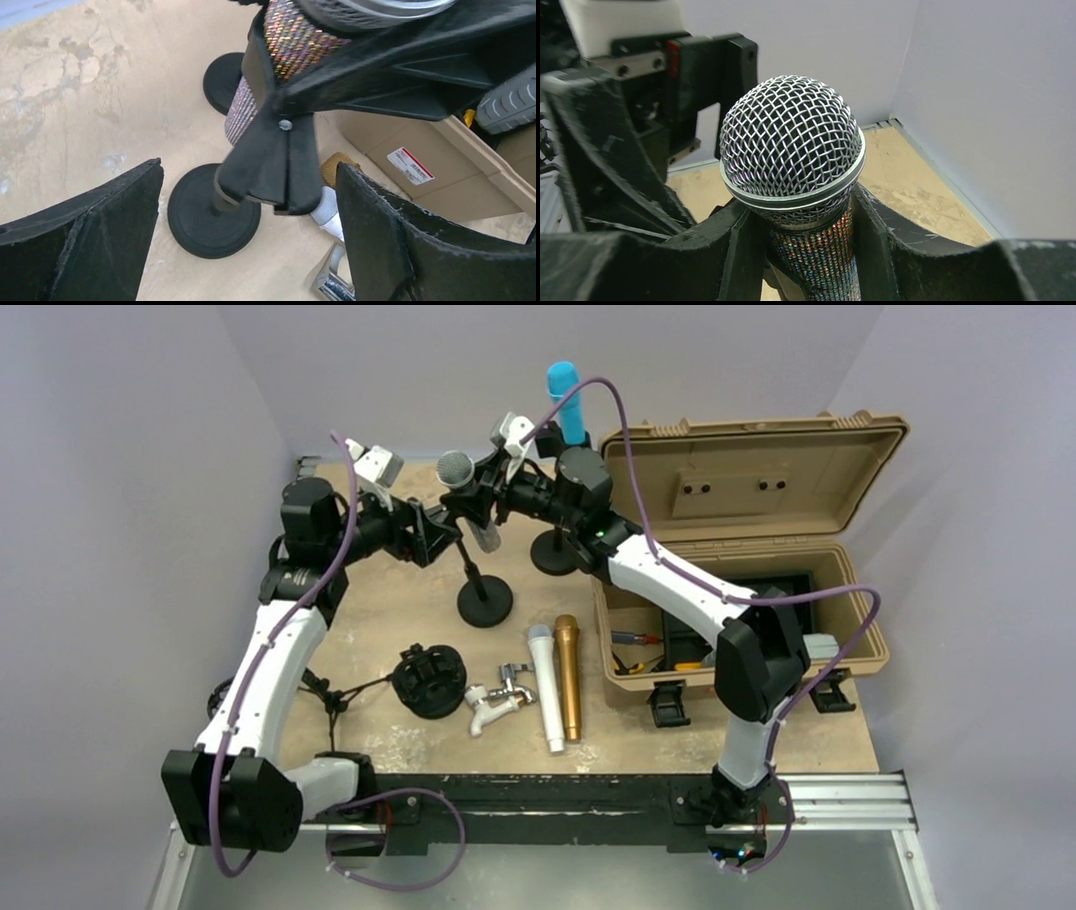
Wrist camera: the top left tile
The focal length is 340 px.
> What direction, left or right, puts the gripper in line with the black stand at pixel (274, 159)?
right
